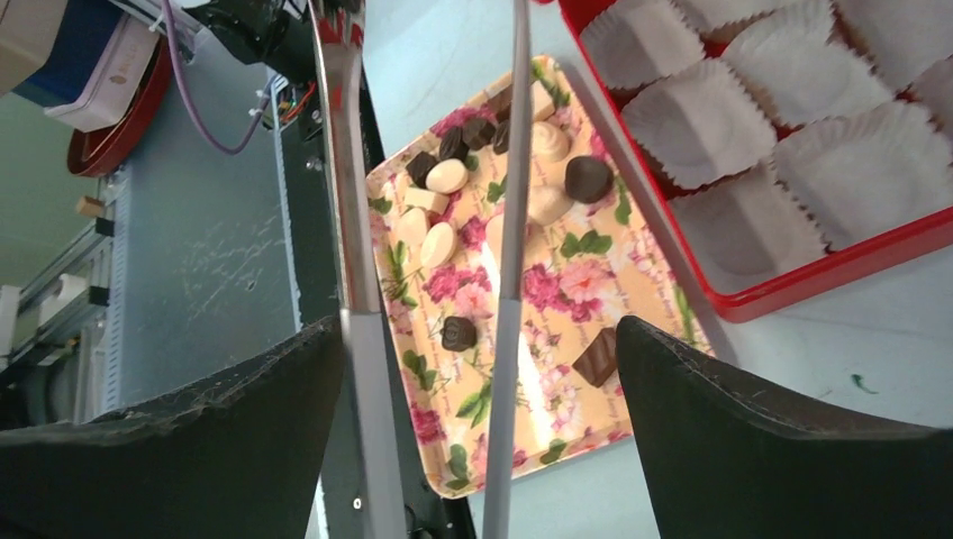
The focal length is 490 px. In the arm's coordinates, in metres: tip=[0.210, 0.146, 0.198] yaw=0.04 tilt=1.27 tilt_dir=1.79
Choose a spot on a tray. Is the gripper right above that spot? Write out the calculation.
Tray: at (597, 246)
Going straight down, the gripper lands at: (631, 384)
Offset right in the image ≈ -0.013 m
Offset up in the image ≈ 0.095 m
Image right, in the arm's axes = (cos(yaw), sin(yaw)) = (cos(0.04), sin(0.04)) = (0.999, 0.040)
Image up, in the arm's axes = (-sin(yaw), cos(yaw)) = (-0.040, 0.999)
Move = offset right · image right + offset up · image up = -0.013 · (0.999, 0.040) + 0.095 · (-0.040, 0.999) = (-0.017, 0.094) m
New position = tip + move = (0.210, 0.146) + (-0.017, 0.094) = (0.193, 0.240) m
Length of the move = √((-0.017)² + 0.094²) = 0.096 m
Lined up (within 0.02 m)? 0.096 ≥ 0.02, so no
